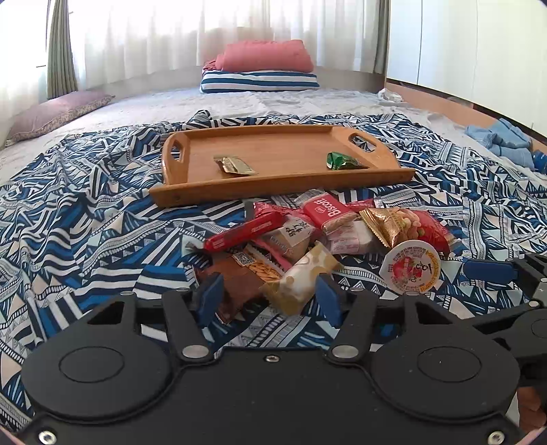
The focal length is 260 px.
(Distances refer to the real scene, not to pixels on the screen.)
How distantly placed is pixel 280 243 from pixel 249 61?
4.249 ft

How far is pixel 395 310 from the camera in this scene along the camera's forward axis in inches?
3.31

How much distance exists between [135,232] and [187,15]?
1.644 meters

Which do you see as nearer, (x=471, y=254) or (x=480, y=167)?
(x=471, y=254)

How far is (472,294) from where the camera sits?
0.556ft

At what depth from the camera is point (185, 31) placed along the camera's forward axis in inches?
48.90

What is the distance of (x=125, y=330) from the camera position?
0.203ft

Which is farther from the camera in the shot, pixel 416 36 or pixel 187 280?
pixel 416 36

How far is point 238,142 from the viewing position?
0.457 metres

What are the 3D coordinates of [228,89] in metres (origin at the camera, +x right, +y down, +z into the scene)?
(-0.225, -0.641, 1.179)

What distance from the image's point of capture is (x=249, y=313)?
0.169 metres

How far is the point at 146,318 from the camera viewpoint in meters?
0.083

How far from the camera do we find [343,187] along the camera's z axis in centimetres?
33.0

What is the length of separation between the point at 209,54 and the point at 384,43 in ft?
4.042

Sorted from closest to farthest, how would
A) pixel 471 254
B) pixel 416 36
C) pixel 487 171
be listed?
pixel 471 254
pixel 487 171
pixel 416 36

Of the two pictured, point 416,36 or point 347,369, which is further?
point 416,36

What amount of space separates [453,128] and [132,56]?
1830 mm

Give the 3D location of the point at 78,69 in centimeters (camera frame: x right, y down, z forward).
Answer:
(-132.3, -99.4, 113.5)

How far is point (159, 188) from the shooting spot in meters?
0.267

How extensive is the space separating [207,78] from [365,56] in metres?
1.168

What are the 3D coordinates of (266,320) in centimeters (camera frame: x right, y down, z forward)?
(-0.4, 7.2, 16.5)

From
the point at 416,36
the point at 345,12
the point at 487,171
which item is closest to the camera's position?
the point at 487,171

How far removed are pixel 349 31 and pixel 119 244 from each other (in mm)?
1907
